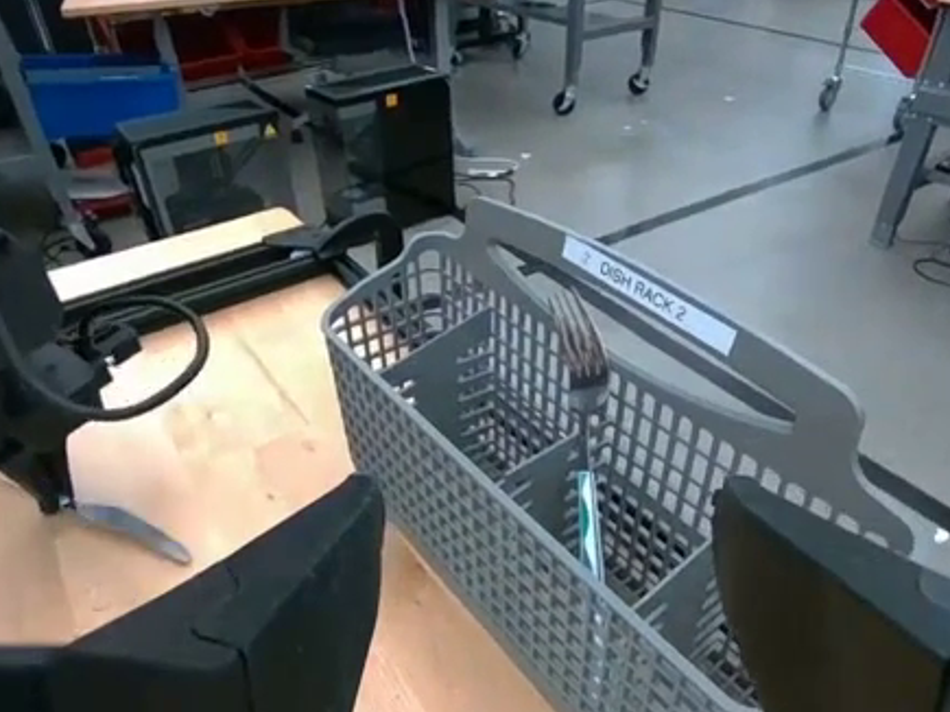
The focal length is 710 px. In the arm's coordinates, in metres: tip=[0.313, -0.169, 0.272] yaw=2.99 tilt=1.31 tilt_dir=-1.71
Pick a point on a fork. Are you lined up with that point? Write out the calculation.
Fork: at (586, 420)
Going straight down, the gripper lands: below the image
Offset right in the image ≈ 0.033 m
Offset up in the image ≈ 0.194 m
Image right, in the arm's axes = (cos(yaw), sin(yaw)) = (cos(2.99), sin(2.99)) = (-0.989, 0.151)
Image up, in the arm's axes = (-sin(yaw), cos(yaw)) = (-0.151, -0.989)
Move = offset right × image right + offset up × image up = 0.033 × (-0.989, 0.151) + 0.194 × (-0.151, -0.989) = (-0.062, -0.187) m
Goal = tip + move = (0.313, -0.169) + (-0.062, -0.187) = (0.251, -0.356) m
Length of the move = √((-0.062)² + (-0.187)²) = 0.197 m
Lined up (within 0.02 m)? 0.197 ≥ 0.02, so no
